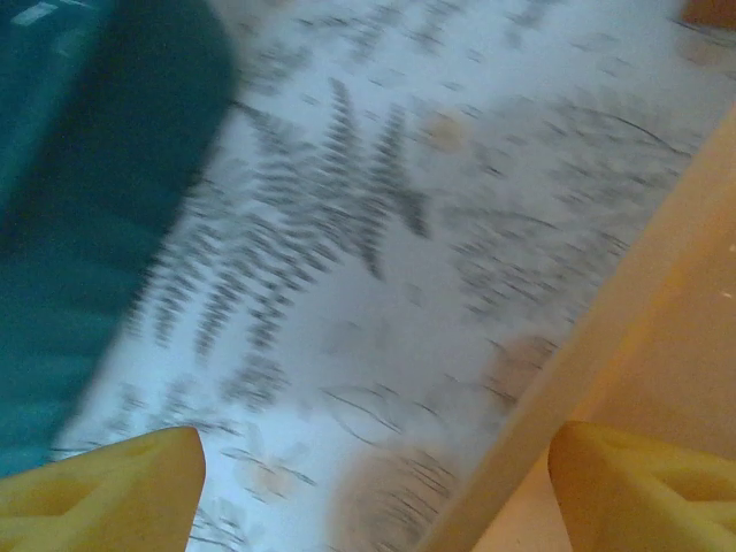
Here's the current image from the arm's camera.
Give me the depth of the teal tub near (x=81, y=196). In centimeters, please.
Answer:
12.3 centimeters.
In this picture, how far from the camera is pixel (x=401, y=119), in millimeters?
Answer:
148 millimeters.
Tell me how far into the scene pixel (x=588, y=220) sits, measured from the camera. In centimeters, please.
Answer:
12.2 centimeters.
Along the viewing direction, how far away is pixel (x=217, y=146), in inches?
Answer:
6.7 inches.
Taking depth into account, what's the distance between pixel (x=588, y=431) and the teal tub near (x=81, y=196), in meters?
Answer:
0.137 meters.
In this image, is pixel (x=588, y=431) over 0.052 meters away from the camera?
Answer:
Yes.
